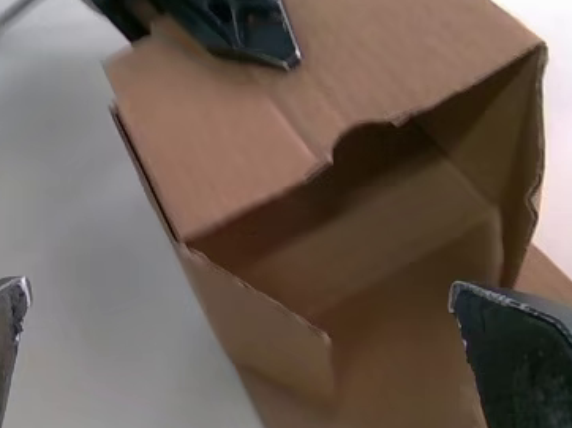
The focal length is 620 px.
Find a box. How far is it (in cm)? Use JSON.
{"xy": [345, 277], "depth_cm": 21.3}
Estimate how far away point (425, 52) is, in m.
0.165
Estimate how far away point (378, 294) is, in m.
0.206
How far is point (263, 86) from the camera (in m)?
0.178
